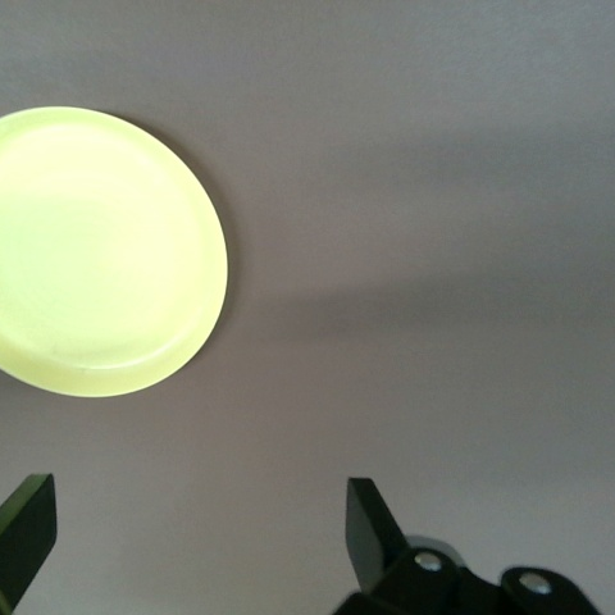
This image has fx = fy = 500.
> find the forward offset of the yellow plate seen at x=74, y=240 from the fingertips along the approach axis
0.161 m.
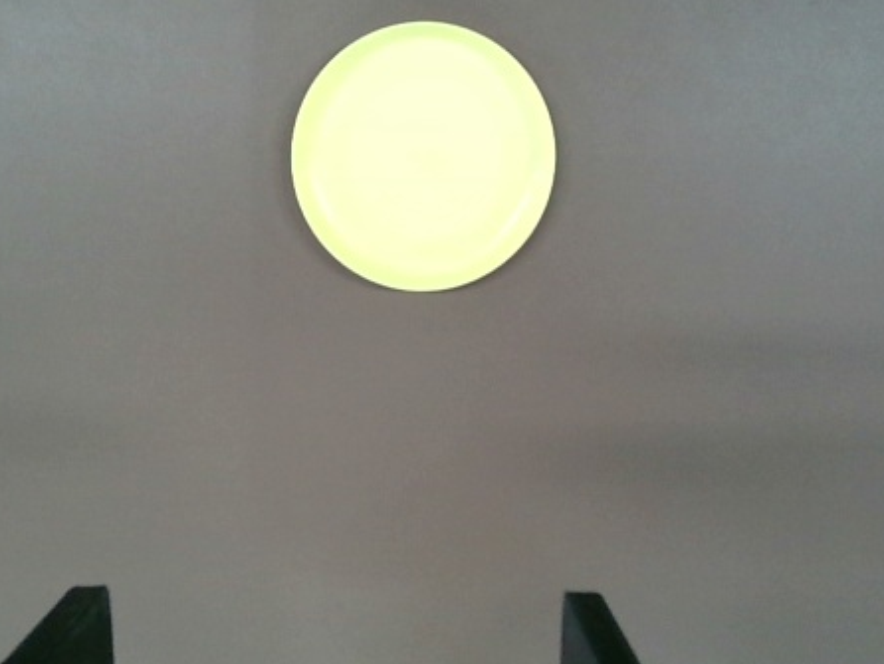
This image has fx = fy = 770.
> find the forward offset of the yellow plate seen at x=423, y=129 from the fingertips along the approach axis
0.400 m.
